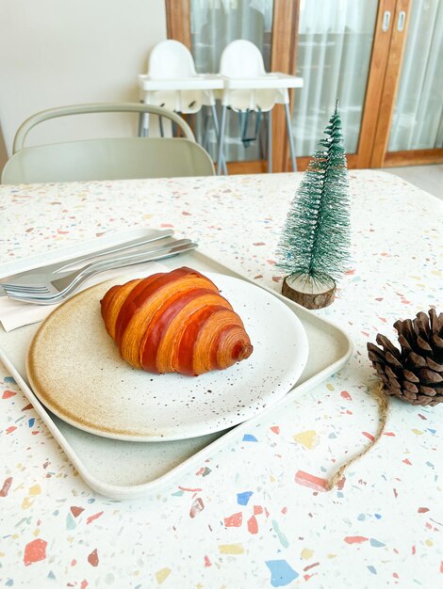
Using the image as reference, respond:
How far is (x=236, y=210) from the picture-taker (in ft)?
2.76

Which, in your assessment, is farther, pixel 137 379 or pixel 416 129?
pixel 416 129

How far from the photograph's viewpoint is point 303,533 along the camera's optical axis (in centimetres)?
30

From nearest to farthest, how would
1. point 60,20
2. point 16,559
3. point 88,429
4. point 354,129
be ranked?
point 16,559 → point 88,429 → point 60,20 → point 354,129

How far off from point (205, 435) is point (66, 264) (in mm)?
351

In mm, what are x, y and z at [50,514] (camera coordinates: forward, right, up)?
(311, -114, -147)

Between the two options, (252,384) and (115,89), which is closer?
(252,384)

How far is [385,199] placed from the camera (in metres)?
0.91

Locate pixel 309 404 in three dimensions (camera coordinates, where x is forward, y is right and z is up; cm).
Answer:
(40, 8, -9)

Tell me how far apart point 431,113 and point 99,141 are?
2975 mm

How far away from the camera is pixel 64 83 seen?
2.54 metres

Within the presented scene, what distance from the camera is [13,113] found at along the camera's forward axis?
2.55 m

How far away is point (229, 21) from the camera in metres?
2.62

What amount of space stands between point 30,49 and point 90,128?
1.56 feet

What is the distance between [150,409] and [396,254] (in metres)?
0.48

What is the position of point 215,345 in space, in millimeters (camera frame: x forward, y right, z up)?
(369, -5, -41)

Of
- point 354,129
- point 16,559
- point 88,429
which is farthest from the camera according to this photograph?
point 354,129

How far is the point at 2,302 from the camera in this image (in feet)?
1.71

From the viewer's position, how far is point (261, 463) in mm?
349

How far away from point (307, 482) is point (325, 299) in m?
0.24

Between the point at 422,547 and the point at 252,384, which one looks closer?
the point at 422,547

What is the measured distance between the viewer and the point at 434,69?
3156mm

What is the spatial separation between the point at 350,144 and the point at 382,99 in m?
0.34
